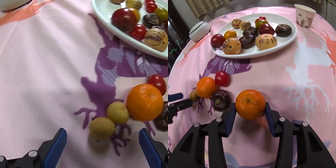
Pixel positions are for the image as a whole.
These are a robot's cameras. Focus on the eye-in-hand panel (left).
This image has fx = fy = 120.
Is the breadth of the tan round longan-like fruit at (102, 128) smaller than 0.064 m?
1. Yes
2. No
1. Yes
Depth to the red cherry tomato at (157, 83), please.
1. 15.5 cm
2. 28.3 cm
1. 15.5 cm
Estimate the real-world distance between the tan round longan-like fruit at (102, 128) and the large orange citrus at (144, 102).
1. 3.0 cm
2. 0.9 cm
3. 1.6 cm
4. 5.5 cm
4. 5.5 cm
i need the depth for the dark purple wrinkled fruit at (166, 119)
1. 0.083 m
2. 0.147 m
2. 0.147 m
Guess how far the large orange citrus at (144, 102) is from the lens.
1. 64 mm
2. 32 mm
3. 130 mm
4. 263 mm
3. 130 mm
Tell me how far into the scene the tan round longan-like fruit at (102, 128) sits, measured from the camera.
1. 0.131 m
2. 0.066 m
1. 0.131 m
